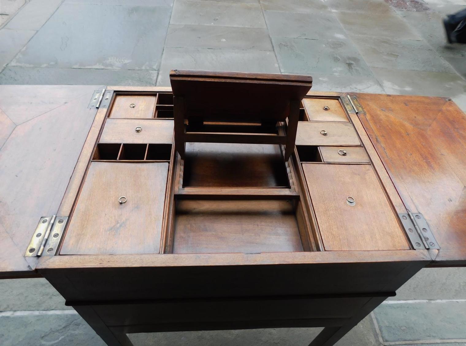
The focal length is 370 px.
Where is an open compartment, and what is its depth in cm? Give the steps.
Pixel: (235, 227)
Opposite edges: (174, 227), (303, 230)
Apparent span = sqrt((303 - 174)**2 + (230 - 227)**2) = 129 px
Actual span ~ 25.3 cm
Distance = focal length * actual span / apparent span = 370 * 25.3 / 129 = 72.6 cm
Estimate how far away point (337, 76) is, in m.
1.975
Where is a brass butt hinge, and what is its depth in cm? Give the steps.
Pixel: (46, 236)
Opposite edges: (32, 256), (61, 216)
Apparent span = sqrt((61 - 32)**2 + (256 - 216)**2) = 49 px
Actual span ~ 8.3 cm
Distance = focal length * actual span / apparent span = 370 * 8.3 / 49 = 62.7 cm
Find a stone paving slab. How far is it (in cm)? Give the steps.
Pixel: (98, 38)
Opposite edges: (11, 62), (165, 30)
Apparent span = sqrt((165 - 11)**2 + (62 - 30)**2) = 157 px
Actual span ~ 86.9 cm
Distance = focal length * actual span / apparent span = 370 * 86.9 / 157 = 204.8 cm
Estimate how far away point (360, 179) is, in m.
0.748
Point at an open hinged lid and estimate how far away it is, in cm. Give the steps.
Pixel: (235, 107)
Opposite edges: (174, 107), (299, 107)
Apparent span = 299 - 174 = 125 px
Actual span ~ 24.4 cm
Distance = focal length * actual span / apparent span = 370 * 24.4 / 125 = 72.2 cm
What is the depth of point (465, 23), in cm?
221.5
